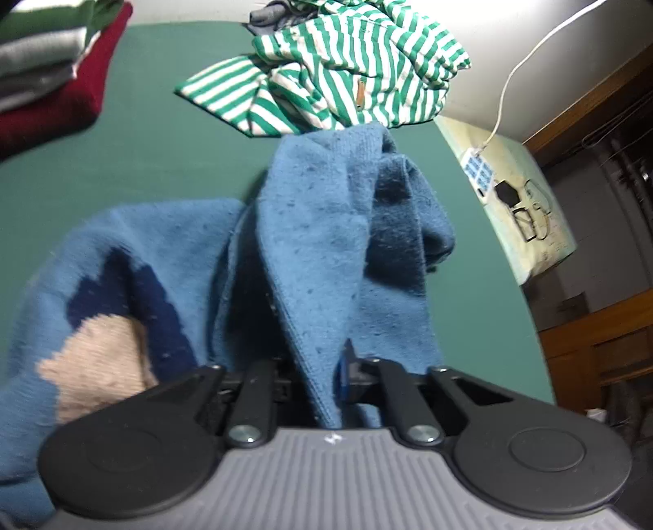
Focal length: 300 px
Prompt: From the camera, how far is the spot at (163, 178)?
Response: 20 cm

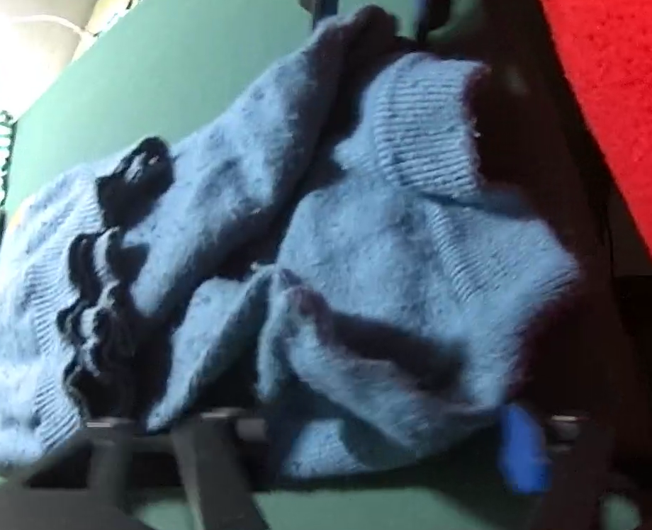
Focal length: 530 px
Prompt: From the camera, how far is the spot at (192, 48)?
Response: 37 cm

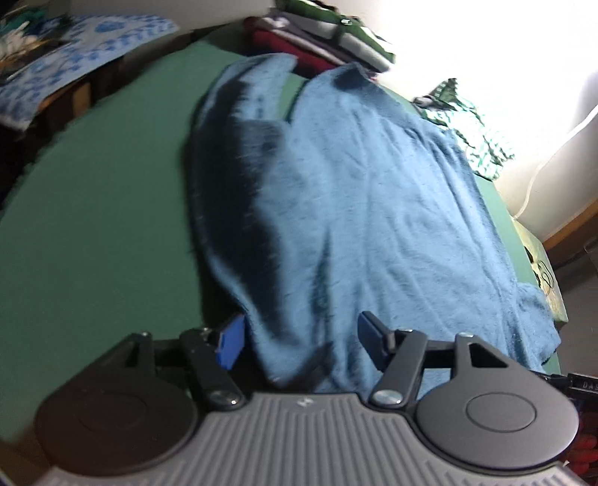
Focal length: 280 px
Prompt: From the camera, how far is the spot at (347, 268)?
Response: 21 cm

